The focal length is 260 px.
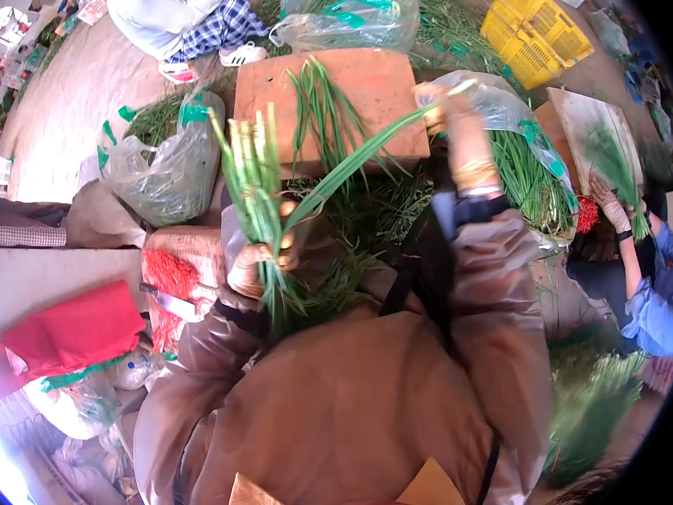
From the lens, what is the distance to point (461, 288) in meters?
0.305

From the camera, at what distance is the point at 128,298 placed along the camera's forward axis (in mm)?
660

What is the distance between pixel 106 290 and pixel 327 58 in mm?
1025

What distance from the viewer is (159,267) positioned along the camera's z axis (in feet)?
2.321

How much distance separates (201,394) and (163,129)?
90.7 cm

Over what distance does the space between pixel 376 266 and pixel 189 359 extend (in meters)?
0.361

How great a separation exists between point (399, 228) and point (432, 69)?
0.778 metres

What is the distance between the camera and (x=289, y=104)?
591mm

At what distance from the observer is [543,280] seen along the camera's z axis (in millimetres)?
849

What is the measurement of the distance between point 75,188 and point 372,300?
1.822 meters

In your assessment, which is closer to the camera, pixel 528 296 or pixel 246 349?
pixel 528 296

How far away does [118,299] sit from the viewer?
63.3 centimetres

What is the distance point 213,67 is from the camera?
89.9 centimetres

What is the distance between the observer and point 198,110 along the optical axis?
2.210ft

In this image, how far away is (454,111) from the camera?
0.921 feet

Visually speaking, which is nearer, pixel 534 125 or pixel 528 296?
pixel 528 296

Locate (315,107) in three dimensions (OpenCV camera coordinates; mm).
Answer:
(-45, -366, 582)

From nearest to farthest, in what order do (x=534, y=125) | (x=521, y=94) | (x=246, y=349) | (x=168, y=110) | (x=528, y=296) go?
(x=528, y=296), (x=246, y=349), (x=534, y=125), (x=168, y=110), (x=521, y=94)

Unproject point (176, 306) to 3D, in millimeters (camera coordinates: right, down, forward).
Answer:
(-549, 197, 759)

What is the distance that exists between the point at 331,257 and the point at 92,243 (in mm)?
997

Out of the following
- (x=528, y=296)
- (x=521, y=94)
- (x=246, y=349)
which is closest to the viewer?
(x=528, y=296)

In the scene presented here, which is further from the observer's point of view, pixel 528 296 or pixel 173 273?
pixel 173 273

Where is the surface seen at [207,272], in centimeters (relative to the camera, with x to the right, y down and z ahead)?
(-40.2, 6.8, 73.8)
